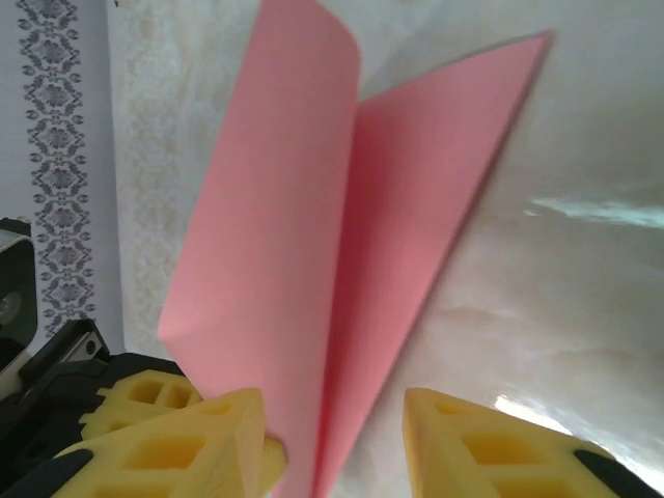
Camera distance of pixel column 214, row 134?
28.3 cm
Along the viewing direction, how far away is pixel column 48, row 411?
13.1 cm
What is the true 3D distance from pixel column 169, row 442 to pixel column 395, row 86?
13.1 cm
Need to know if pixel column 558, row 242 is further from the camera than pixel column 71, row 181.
no
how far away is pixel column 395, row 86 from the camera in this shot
14.7 cm
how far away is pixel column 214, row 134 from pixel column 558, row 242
24.0 cm
